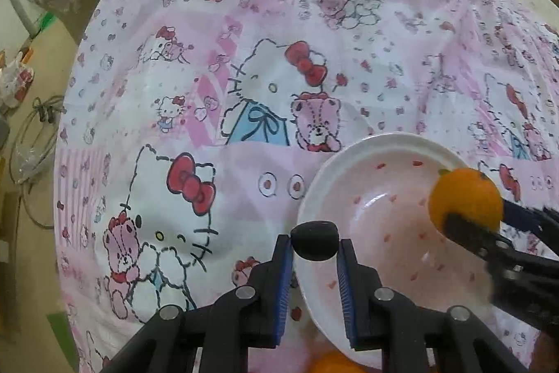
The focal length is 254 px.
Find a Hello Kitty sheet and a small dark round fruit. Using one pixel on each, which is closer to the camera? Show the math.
Hello Kitty sheet: at (228, 82), depth ~ 21.0 cm
Small dark round fruit: at (313, 239), depth ~ 11.4 cm
Depths: 11.4 < 21.0
Closer to the camera: small dark round fruit
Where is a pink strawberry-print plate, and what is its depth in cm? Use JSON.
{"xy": [394, 247], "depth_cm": 20.2}
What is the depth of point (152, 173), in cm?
16.1
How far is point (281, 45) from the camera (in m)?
0.235
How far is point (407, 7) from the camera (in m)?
0.296
